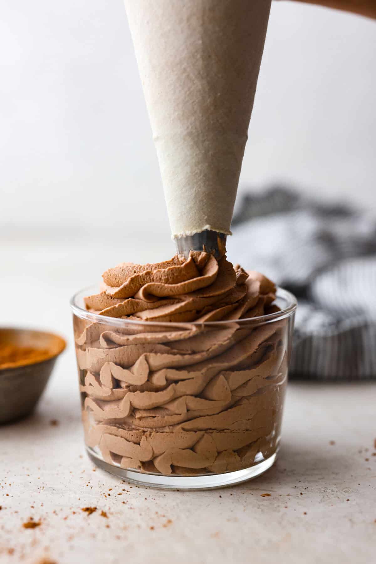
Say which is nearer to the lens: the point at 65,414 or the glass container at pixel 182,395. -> The glass container at pixel 182,395 is in front.
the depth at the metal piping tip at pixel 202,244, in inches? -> I'd estimate 13.5 inches.
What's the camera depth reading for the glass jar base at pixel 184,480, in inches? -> The glass jar base at pixel 184,480 sits about 13.2 inches away.
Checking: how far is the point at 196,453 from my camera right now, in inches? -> Approximately 13.0 inches.
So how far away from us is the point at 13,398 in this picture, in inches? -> 15.6 inches.
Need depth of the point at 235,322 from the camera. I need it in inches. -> It's roughly 12.8 inches from the lens.
